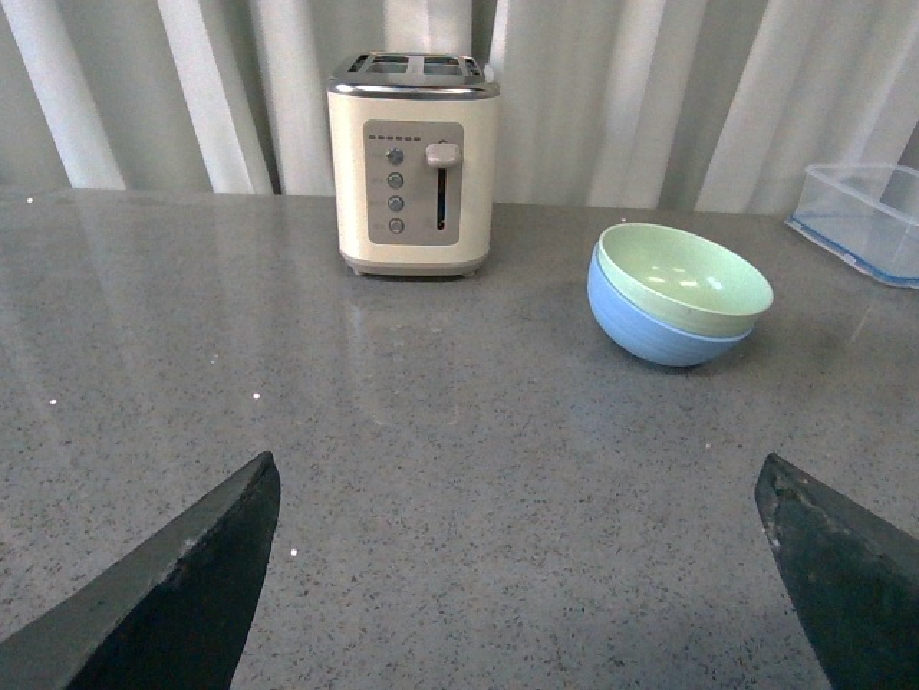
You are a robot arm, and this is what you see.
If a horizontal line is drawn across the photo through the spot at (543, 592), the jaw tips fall above it.
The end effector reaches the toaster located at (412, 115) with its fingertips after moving 0.047 meters left, 0.002 meters up and 0.438 meters forward.
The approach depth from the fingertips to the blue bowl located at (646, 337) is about 0.299 meters.
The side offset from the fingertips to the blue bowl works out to 0.132 meters right.
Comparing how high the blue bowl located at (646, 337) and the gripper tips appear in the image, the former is higher.
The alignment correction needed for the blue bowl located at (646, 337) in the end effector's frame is 0.132 meters right and 0.134 meters down.
